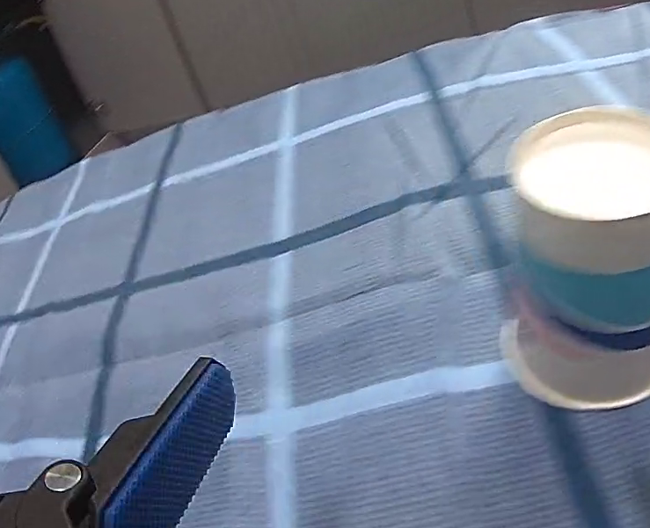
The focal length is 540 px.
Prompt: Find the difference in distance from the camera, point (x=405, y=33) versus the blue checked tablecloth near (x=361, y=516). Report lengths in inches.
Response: 39in

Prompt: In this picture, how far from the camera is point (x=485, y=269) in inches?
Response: 9in

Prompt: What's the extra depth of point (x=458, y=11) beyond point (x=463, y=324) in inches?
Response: 34in

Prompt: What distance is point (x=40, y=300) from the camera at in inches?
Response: 13in

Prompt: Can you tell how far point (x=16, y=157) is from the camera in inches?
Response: 59in

